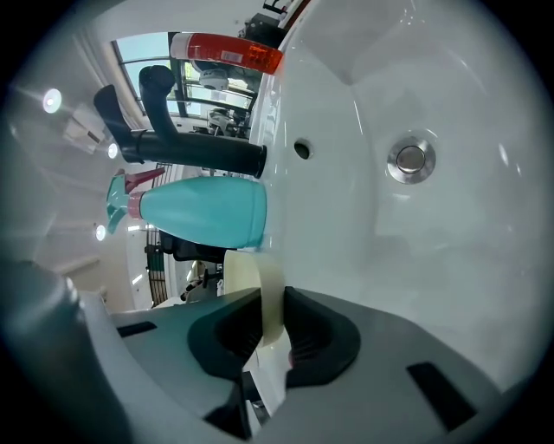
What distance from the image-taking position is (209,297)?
0.966 m

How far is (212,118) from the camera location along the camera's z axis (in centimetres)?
343.4

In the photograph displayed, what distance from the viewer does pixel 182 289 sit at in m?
4.673

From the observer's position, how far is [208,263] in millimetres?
1436

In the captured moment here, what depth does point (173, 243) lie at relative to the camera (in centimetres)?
111.8

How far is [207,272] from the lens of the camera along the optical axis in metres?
1.047

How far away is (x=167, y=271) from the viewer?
407.9 centimetres

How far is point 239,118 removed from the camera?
3.757 metres

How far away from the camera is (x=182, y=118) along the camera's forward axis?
3.471m
